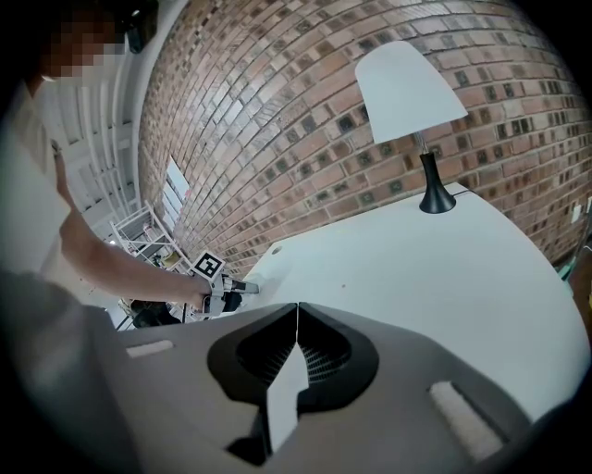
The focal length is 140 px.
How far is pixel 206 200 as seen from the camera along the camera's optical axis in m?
0.800

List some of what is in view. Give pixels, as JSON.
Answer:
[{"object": "white-shaded lamp", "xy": [411, 93]}]

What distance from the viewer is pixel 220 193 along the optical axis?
2.327ft

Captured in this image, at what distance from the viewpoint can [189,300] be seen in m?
0.264

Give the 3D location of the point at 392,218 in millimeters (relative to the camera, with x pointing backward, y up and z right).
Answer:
(-347, 49, 265)

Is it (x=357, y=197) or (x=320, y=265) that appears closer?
(x=320, y=265)

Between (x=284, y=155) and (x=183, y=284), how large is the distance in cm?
50.2

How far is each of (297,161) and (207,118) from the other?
1.668ft

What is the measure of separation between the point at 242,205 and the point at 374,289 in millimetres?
681

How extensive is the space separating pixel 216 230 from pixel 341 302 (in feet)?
3.237

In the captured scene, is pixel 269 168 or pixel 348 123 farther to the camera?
pixel 269 168

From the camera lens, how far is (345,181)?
440 millimetres

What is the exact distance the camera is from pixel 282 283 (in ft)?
1.260

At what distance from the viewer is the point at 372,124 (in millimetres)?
229

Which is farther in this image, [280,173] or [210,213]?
[210,213]

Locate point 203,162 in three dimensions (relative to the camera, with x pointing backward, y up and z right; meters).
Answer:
(-0.631, 0.399, -0.513)

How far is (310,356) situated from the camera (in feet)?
0.259

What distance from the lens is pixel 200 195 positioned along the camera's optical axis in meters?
0.800
